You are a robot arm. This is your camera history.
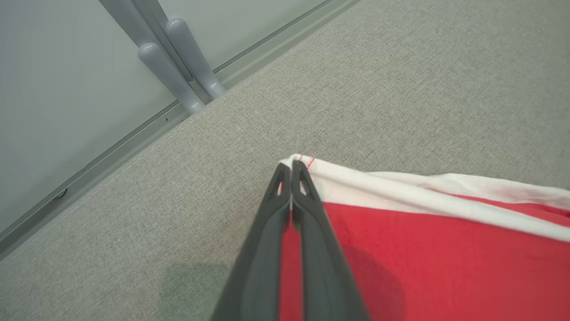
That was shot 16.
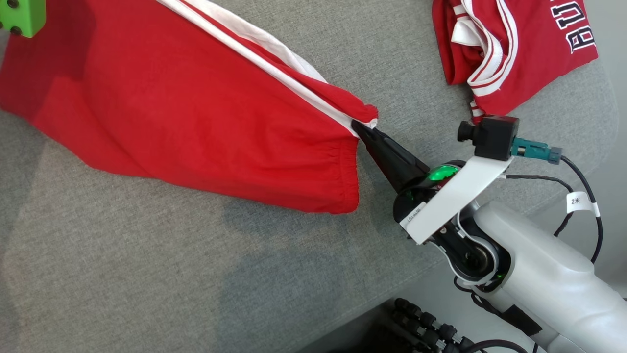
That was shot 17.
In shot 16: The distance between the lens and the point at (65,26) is 0.273 metres.
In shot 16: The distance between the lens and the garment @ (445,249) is 0.132 metres.
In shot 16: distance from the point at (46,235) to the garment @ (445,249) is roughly 0.292 metres
